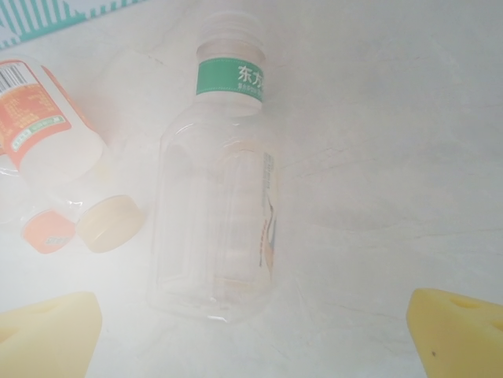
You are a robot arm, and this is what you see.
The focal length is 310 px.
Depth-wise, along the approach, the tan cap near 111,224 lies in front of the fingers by 9.4 cm.
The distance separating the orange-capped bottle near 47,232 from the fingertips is 19.8 cm.
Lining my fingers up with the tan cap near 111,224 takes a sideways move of 8.7 cm left.
